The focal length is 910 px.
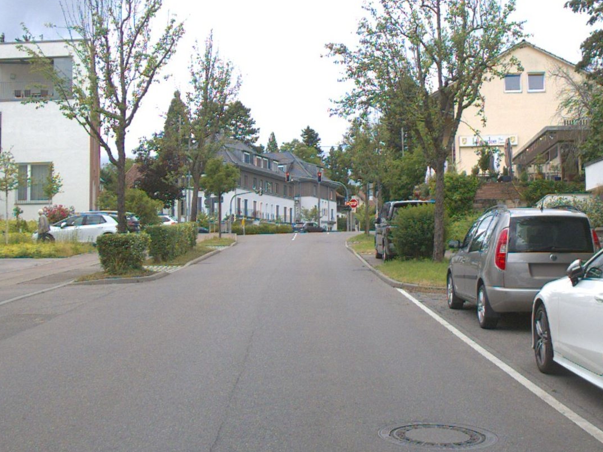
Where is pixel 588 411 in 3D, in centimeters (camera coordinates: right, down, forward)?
(229, 141, 721)

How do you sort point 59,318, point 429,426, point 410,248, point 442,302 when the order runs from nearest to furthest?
point 429,426
point 59,318
point 442,302
point 410,248

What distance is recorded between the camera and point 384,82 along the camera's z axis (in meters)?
21.5

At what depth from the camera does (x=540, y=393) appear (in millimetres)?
7850

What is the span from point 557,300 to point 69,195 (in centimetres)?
4794

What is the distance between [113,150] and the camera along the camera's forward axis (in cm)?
2249

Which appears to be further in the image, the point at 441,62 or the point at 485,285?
the point at 441,62

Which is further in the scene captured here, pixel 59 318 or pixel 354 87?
pixel 354 87

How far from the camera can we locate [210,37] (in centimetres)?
3854

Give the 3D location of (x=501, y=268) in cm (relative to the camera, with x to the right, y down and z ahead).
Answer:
(266, 54, 1203)

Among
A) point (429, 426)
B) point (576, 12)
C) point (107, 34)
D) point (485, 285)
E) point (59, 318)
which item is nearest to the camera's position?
point (429, 426)

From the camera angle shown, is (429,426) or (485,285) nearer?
(429,426)

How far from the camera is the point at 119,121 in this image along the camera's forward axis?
22.1 m

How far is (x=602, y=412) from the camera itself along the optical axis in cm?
714

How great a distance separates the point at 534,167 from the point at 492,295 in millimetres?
40331

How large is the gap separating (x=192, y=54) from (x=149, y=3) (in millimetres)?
16104

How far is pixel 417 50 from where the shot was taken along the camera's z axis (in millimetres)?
23994

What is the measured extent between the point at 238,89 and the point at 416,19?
1529 cm

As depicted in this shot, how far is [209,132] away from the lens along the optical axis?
40.1m

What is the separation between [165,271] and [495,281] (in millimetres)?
15506

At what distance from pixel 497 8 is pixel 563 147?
23819 millimetres

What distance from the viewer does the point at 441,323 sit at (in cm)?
1294

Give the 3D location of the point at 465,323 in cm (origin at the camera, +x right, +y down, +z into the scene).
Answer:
(235, 134, 1293)
